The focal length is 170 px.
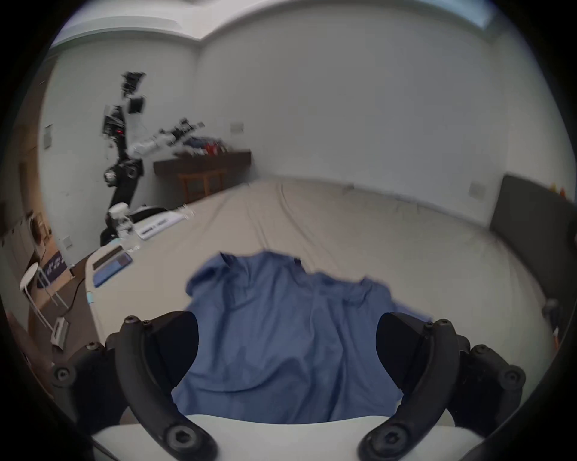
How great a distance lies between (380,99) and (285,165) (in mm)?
958

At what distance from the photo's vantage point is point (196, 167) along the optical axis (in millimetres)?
1088

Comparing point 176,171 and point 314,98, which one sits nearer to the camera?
point 314,98

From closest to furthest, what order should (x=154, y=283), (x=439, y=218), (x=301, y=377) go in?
(x=301, y=377) → (x=154, y=283) → (x=439, y=218)

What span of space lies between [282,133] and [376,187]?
0.882 metres

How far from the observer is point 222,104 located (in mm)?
1392

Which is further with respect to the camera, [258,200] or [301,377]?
[258,200]

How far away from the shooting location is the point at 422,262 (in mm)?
442

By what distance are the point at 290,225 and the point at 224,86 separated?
178.1 cm

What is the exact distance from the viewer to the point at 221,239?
0.511 meters

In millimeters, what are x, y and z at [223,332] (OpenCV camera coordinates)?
(-111, 172, 245)

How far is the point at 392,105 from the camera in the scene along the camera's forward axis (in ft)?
2.757

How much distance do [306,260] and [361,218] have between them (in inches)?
16.49

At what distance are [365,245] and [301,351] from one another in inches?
15.85

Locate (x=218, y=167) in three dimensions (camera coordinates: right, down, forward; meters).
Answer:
(-0.561, -0.504, 1.224)

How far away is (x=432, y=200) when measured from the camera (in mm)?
979

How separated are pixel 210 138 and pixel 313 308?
183.3cm

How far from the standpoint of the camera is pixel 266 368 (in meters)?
0.194

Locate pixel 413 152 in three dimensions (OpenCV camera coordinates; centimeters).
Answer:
(88.2, -56.2, 92.1)

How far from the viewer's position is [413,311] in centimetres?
28.3

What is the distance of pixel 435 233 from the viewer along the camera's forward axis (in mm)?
632

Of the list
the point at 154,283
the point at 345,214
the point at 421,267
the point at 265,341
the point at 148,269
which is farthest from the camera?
the point at 345,214

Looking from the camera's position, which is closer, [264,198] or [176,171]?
[264,198]
